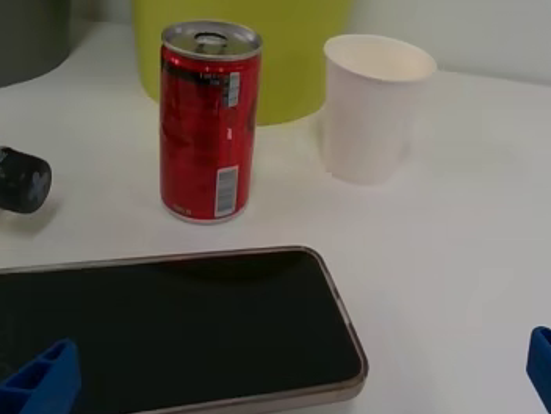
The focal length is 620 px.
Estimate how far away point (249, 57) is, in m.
0.306
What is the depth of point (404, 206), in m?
0.400
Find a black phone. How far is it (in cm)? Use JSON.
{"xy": [157, 341], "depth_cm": 23.3}
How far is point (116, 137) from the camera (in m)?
0.423
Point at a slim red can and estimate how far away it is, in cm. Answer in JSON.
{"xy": [208, 87], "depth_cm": 30.3}
